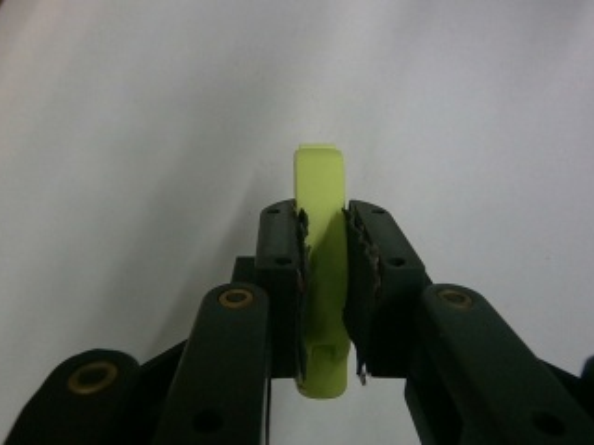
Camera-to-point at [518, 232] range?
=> As far as I can tell, the point at [518, 232] is 15.9 cm from the camera.
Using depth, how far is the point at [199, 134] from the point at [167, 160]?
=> From the point at [199, 134] to the point at [167, 160] it is 1.6 cm.
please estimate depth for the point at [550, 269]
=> The picture puts the point at [550, 269] at a depth of 15.7 cm.
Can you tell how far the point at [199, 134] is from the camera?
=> The depth of the point at [199, 134] is 16.2 cm.
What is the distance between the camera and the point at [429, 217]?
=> The point at [429, 217] lies at roughly 15.9 cm from the camera.
